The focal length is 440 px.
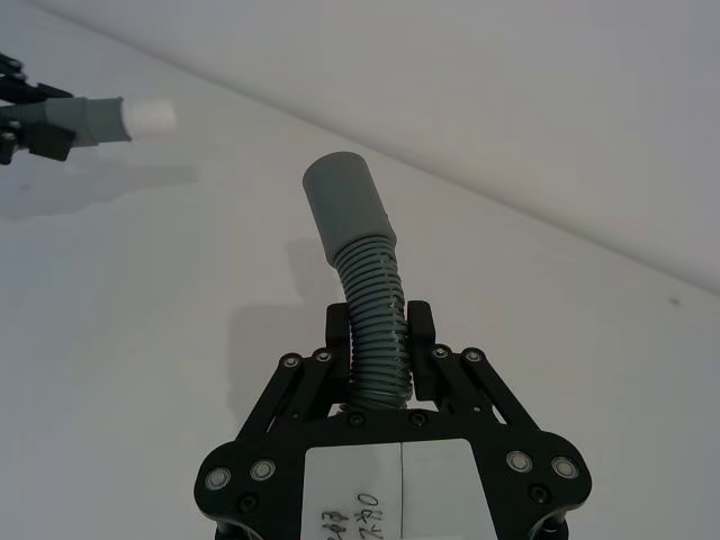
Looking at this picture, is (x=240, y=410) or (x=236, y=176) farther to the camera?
(x=236, y=176)

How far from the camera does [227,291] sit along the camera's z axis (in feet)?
0.90

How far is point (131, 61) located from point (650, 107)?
16.74 inches

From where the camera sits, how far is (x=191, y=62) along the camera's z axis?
15.74 inches

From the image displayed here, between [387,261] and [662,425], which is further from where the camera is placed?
[662,425]

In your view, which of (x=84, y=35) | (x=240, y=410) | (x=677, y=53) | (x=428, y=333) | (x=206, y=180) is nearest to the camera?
(x=428, y=333)

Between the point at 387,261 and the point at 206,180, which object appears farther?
the point at 206,180

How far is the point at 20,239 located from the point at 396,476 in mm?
290

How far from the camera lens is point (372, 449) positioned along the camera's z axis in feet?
0.36

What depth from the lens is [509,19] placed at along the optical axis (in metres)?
0.28

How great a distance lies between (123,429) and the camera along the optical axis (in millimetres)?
219

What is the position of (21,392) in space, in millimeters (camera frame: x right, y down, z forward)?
(-173, 62, 223)

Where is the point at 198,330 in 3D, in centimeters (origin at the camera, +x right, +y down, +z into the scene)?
(-9.5, 3.5, 25.5)

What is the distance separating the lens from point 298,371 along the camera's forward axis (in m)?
0.14

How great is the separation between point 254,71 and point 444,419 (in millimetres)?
358

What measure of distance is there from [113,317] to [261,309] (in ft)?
0.28

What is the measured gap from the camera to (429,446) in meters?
0.11

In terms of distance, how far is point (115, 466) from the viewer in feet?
0.68

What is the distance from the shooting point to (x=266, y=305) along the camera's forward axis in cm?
27.1

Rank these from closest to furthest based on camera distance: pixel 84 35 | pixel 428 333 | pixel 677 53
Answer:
pixel 428 333 < pixel 677 53 < pixel 84 35

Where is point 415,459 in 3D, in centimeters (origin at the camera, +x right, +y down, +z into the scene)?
(1.3, 4.5, 10.6)

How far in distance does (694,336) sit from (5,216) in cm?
46.8

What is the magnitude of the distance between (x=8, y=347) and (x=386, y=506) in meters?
0.24
